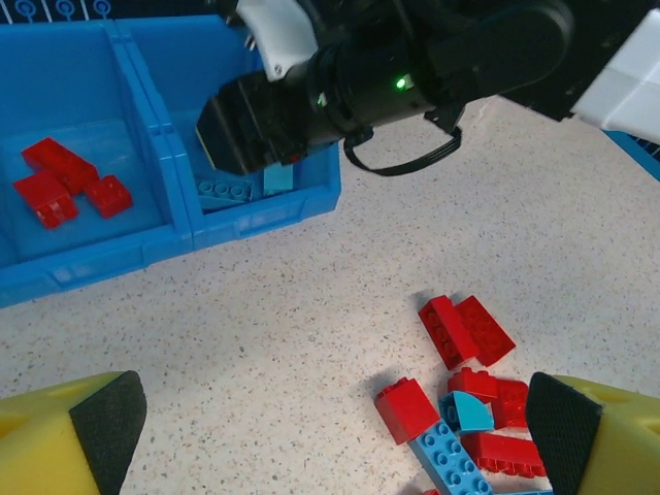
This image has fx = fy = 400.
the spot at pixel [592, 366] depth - 419 millimetres
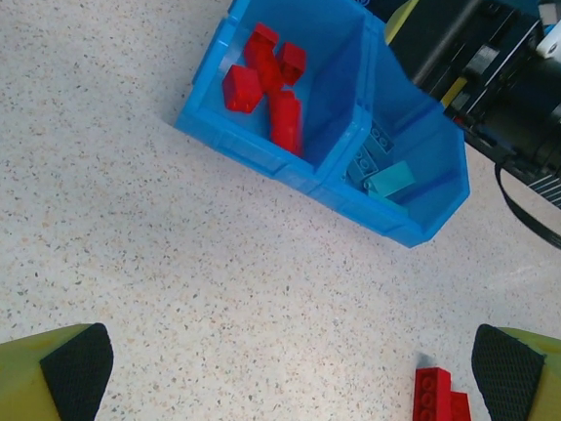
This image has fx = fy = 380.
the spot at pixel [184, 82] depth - 422 millimetres
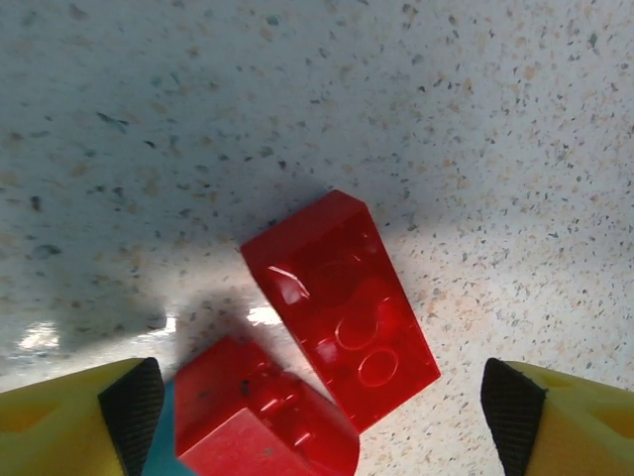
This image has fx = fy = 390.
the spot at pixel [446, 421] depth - 160 millimetres
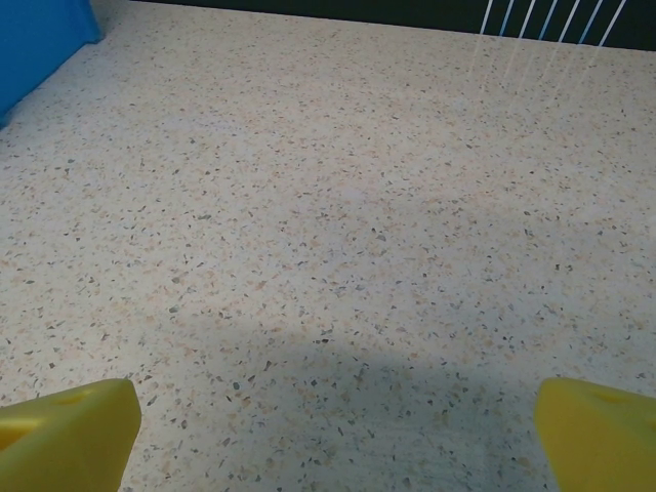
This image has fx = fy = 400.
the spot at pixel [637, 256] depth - 218 millimetres
